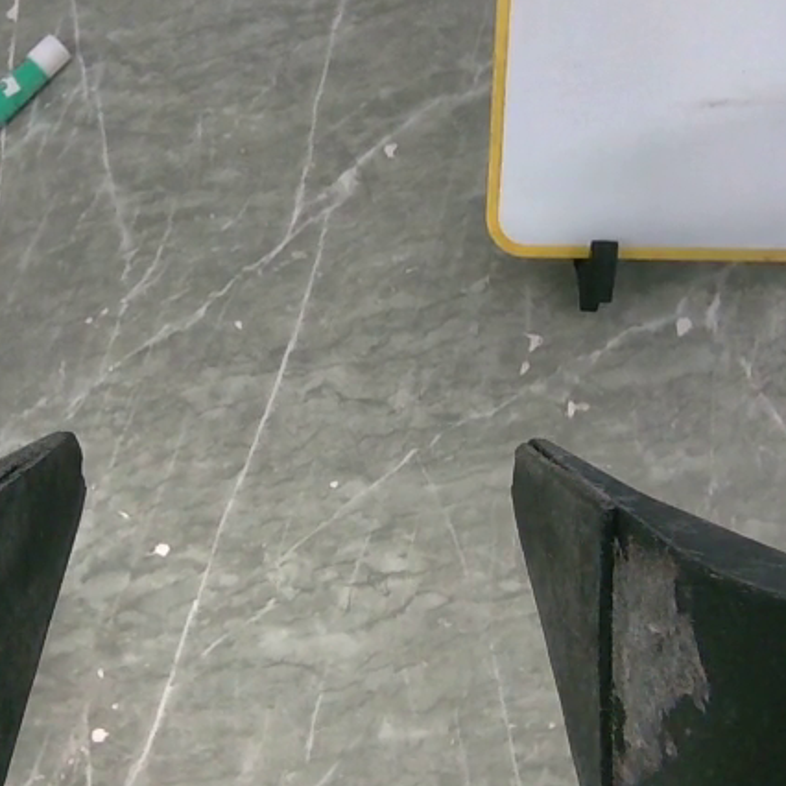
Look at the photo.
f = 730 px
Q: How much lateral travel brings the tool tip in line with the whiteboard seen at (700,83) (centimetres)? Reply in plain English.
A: It comes to 18.0 cm to the right.
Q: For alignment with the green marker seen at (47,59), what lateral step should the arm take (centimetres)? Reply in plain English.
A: 18.6 cm to the left to line up with the green marker seen at (47,59).
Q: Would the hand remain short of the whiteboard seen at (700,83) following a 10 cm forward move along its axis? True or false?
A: true
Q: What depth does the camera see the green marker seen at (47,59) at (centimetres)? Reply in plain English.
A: Maybe 48.5 cm.
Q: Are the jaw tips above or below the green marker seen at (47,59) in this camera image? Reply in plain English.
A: In the camera image, the jaw tips are below the green marker seen at (47,59).
